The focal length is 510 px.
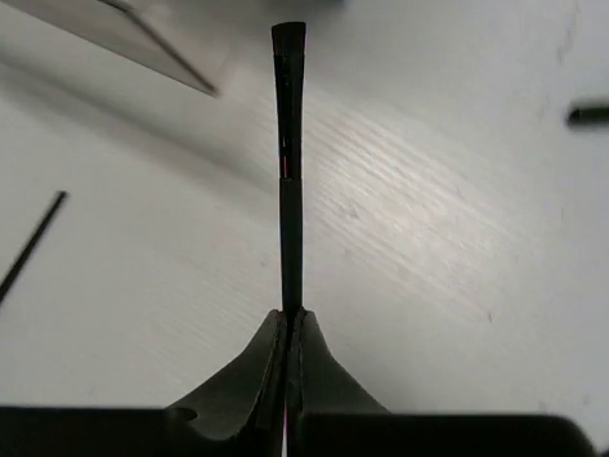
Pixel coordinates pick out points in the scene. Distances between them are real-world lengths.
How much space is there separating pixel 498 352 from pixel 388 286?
0.067m

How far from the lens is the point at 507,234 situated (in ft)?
0.863

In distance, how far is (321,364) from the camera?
9.9 cm

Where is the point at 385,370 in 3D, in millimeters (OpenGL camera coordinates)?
(44, -76, -266)

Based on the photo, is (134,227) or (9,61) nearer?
(134,227)

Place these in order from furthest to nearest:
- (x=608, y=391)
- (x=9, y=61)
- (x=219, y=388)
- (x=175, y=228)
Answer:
1. (x=9, y=61)
2. (x=175, y=228)
3. (x=608, y=391)
4. (x=219, y=388)

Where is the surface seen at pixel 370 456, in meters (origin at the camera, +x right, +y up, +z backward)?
(0.004, -0.015, -0.031)

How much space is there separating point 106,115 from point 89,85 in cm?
2.3

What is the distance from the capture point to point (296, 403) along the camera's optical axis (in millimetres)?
80

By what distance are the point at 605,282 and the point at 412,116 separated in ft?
0.435

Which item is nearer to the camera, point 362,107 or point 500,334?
point 500,334

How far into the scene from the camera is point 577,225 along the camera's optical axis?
0.257 m

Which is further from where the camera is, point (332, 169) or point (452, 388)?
point (332, 169)

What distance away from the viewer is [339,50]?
293 mm

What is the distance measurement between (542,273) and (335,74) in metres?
0.157

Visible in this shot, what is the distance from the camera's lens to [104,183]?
310mm

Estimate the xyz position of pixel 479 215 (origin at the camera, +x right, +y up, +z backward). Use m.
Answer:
(0.093, 0.007, -0.267)

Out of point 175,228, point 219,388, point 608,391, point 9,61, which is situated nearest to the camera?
point 219,388

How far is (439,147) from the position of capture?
275mm

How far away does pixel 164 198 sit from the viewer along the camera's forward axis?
0.990 feet

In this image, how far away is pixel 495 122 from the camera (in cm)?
27.2

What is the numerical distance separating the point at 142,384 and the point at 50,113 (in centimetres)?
17.8

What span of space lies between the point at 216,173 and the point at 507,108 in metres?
0.165
